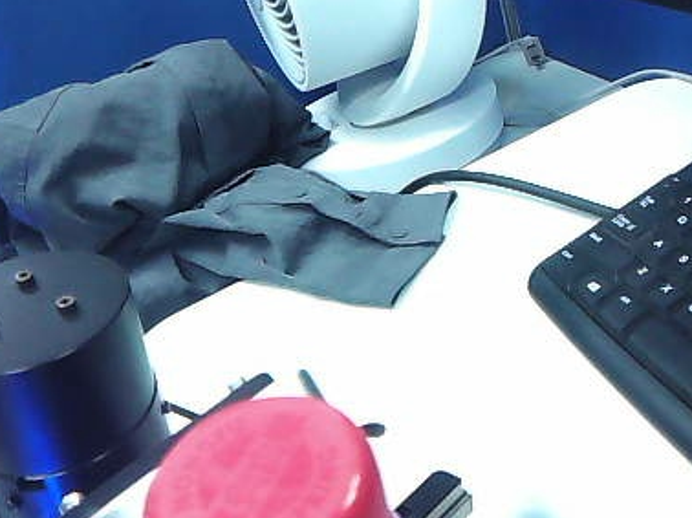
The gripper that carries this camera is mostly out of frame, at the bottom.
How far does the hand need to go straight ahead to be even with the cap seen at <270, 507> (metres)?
About 0.009 metres, forward only.
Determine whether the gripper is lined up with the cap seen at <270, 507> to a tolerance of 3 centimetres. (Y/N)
Y
